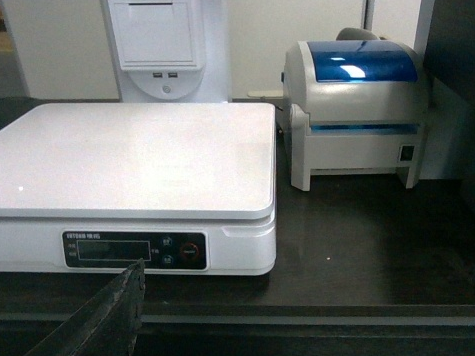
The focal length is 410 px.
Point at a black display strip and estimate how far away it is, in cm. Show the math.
Location: (165, 250)
Endpoints: (63, 249), (206, 251)
Size in the image = √((206 − 63)² + (251 − 249)²) = 143 px
Real size ≈ 13.0 cm
Depth = focal length × real size / size in the image = 410 × 13.0 / 143 = 37.3 cm
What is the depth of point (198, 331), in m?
0.39
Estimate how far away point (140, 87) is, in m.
0.65
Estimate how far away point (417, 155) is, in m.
0.53
